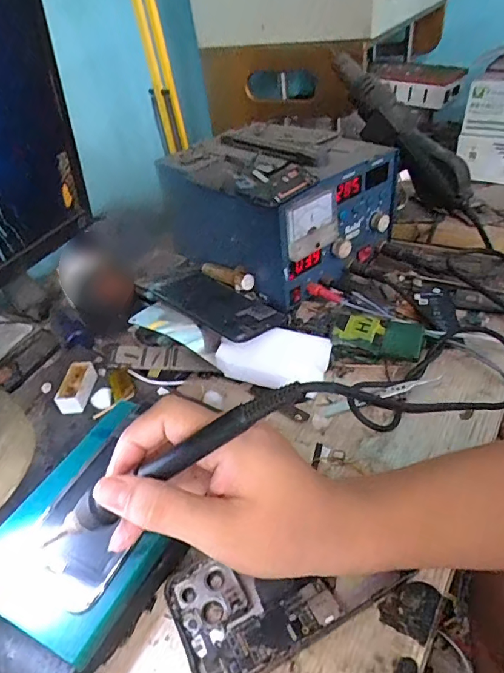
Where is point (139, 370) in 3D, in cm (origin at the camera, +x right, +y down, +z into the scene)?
(-11.0, 3.3, 45.8)

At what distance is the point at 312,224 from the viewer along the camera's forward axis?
475 mm

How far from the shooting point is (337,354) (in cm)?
45.0

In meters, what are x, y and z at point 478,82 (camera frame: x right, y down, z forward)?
(0.334, -0.373, 0.691)

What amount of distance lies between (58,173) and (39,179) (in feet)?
0.089

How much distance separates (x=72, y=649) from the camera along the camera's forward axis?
0.258m

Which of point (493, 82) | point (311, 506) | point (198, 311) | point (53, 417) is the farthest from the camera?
point (493, 82)

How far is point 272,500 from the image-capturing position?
237 mm

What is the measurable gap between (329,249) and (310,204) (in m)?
0.073

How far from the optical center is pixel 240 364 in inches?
16.68

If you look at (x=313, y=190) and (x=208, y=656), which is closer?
(x=208, y=656)

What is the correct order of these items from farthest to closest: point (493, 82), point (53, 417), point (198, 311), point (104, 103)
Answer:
point (104, 103)
point (493, 82)
point (198, 311)
point (53, 417)

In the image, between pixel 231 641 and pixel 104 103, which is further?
pixel 104 103

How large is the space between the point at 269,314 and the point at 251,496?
0.258m

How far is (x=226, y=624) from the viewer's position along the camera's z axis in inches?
11.36

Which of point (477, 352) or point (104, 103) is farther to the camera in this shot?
point (104, 103)

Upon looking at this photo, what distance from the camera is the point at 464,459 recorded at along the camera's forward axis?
0.308 meters

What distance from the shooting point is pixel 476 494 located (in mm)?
280

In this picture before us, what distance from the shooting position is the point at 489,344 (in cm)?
43.1

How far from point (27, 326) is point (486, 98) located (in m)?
0.694

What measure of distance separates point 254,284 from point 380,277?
14.3 centimetres

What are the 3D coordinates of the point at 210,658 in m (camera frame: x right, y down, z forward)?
(-0.024, 0.189, 0.276)
